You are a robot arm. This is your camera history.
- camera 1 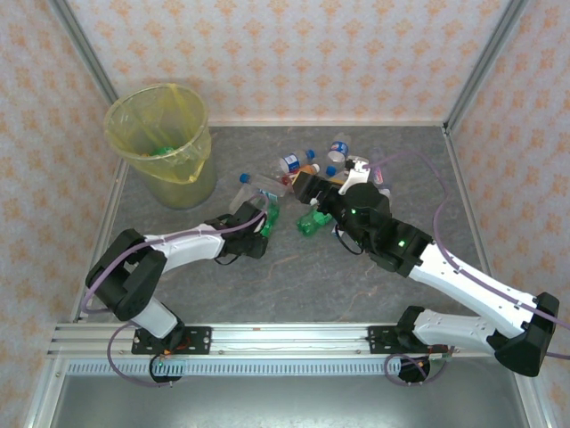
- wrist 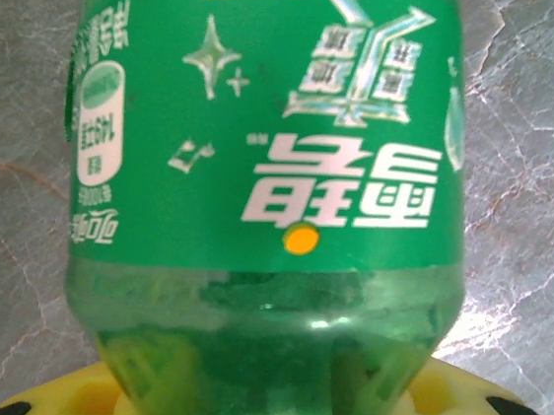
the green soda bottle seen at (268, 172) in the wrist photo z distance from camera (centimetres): 5
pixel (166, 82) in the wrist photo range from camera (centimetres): 5
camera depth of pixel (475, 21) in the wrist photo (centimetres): 11
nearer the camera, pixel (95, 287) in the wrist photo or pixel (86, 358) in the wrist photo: pixel (95, 287) in the wrist photo
